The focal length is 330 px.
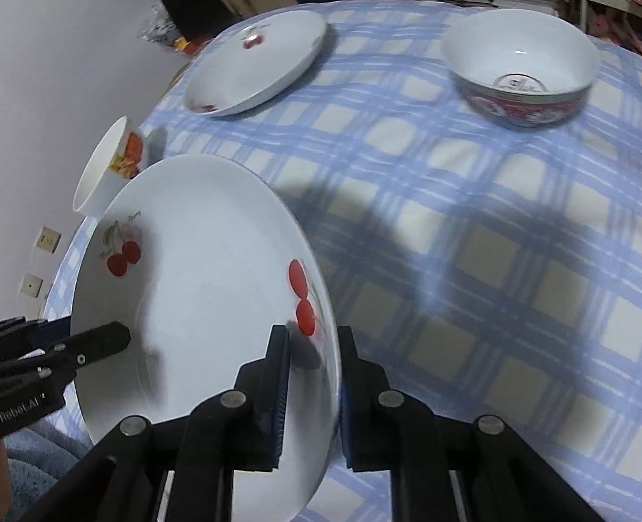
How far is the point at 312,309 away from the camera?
0.114 m

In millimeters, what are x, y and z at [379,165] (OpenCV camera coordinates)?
(40, -66, 217)

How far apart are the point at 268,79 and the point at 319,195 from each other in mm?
187

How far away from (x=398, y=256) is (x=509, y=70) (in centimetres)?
17.9

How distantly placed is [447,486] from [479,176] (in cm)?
18.3

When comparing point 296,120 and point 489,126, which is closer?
point 489,126

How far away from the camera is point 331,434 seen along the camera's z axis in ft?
0.299

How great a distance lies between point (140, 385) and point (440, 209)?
0.213 metres

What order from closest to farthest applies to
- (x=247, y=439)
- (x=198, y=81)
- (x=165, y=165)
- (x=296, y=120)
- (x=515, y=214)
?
(x=247, y=439) → (x=165, y=165) → (x=515, y=214) → (x=296, y=120) → (x=198, y=81)

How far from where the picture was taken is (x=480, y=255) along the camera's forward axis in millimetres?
170

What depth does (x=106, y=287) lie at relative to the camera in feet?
0.574

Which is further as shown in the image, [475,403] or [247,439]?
[475,403]

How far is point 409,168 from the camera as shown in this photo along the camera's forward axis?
0.681 feet

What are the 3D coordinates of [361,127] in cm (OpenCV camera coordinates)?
(3.1, -9.9, 23.0)

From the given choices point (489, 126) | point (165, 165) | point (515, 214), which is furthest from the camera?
point (489, 126)

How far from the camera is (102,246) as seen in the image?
0.560 ft

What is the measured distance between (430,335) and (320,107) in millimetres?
200

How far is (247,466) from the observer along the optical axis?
0.064 m

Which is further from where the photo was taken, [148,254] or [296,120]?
[296,120]

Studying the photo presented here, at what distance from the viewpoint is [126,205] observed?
0.163m

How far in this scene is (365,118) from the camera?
0.761ft

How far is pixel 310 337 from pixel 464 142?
0.555ft

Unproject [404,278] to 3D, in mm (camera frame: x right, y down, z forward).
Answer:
(48, 10, 187)
